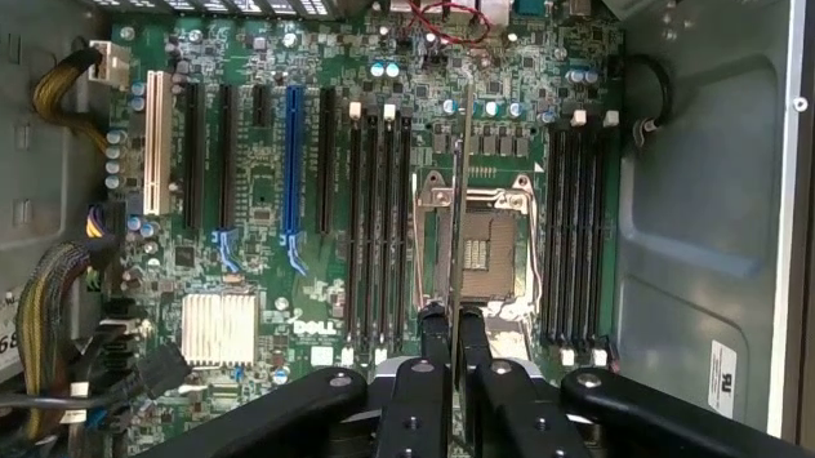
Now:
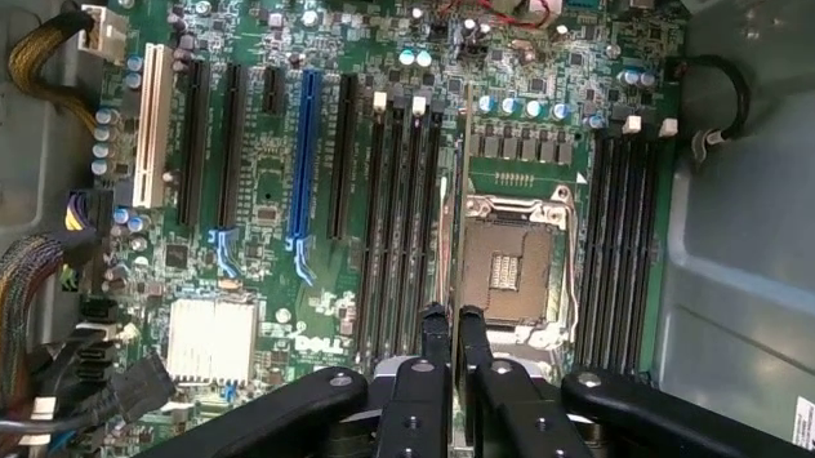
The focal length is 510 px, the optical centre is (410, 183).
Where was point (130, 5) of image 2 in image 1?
[131, 37]
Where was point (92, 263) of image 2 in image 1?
[111, 266]
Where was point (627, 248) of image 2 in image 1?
[582, 227]
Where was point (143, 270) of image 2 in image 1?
[156, 270]
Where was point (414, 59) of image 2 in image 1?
[384, 71]
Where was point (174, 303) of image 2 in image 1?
[185, 298]
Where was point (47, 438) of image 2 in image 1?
[84, 415]
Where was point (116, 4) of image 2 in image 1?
[119, 37]
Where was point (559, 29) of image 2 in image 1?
[510, 36]
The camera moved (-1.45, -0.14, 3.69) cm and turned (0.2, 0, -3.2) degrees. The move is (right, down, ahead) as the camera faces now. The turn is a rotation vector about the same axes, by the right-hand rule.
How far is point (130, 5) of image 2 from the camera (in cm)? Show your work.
In image 1: (131, 37)
Lens distortion: small
Without the rotation = (131, 37) rotated by (-0.2, 0, 3.2) degrees = (140, 24)
Disparity in y = 24 − 5 = 19 px
Pixels from centre = 24 − 183 = -159 px
Depth = (focal length × move down − pixels from centre × move ahead) ÷ disparity = (510 × (-0.14) − (-159) × 3.69) ÷ 19 = (-71.4 − (-586.71)) ÷ 19 = 515.31 ÷ 19 = 27.1 cm
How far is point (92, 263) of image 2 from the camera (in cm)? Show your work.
In image 1: (111, 266)
Lens distortion: small
Without the rotation = (111, 266) rotated by (-0.2, 0, 3.2) degrees = (107, 251)
Disparity in x = 107 − 92 = 15 px
Pixels from centre = 107 − 410 = -303 px
Depth = (focal length × move right − pixels from centre × move ahead) ÷ disparity = (510 × (-1.45) − (-303) × 3.69) ÷ 15 = (-739.5 − (-1118.07)) ÷ 15 = 378.57 ÷ 15 = 25.2 cm
